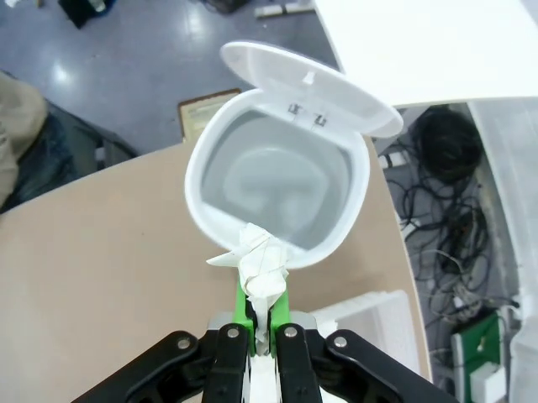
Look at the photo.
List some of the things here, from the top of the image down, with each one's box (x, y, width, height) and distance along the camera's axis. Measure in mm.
white trash bin: [185, 42, 218, 227], 325 mm
black cable bundle: [413, 107, 70, 77], 1176 mm
white power strip: [378, 151, 31, 19], 1254 mm
black cable bundle: [437, 207, 51, 68], 1209 mm
clear plastic container: [313, 290, 107, 84], 317 mm

